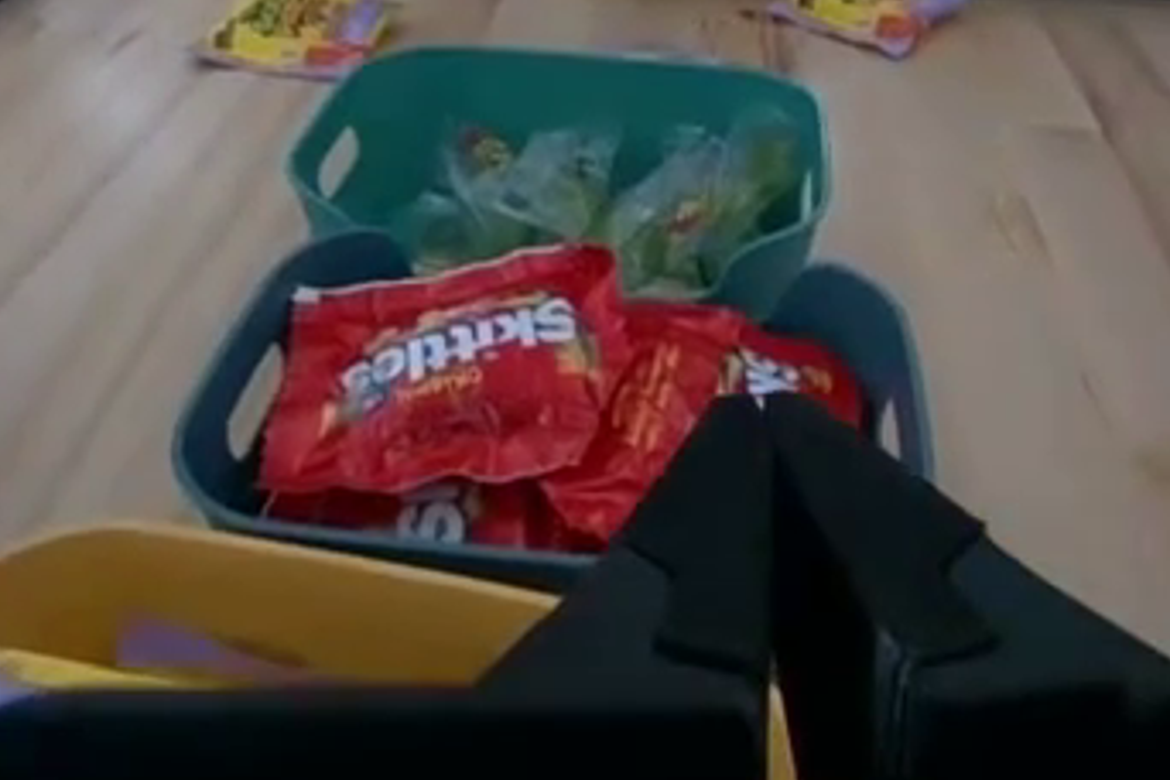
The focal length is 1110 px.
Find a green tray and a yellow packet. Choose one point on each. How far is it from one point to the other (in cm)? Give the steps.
Green tray: at (419, 90), depth ≈ 37.4 cm
Yellow packet: at (299, 32), depth ≈ 50.9 cm
Difference in the image plane ≈ 9.5 cm
Depth difference = 50.9 - 37.4 = 13.5 cm
Straight-line distance = √(difference in the image plane² + depth difference²) = √(9.5² + 13.5²) = 16.5 cm
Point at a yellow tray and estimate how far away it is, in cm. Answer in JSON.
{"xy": [374, 620], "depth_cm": 19.9}
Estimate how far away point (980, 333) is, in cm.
35.7
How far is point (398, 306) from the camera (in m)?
0.271
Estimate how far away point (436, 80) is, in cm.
37.5
